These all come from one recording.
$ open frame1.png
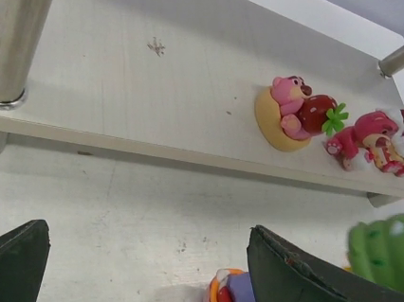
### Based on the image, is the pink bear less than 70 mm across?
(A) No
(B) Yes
(B)

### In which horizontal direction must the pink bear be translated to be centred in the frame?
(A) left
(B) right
(A)

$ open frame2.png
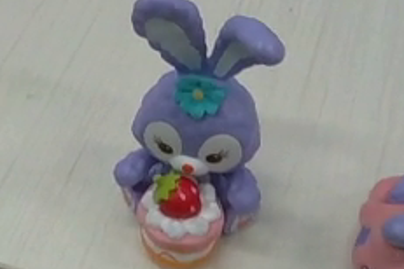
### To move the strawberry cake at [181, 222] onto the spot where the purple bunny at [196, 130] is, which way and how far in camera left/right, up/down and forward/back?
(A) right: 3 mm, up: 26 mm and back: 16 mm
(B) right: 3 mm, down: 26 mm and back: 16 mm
(A)

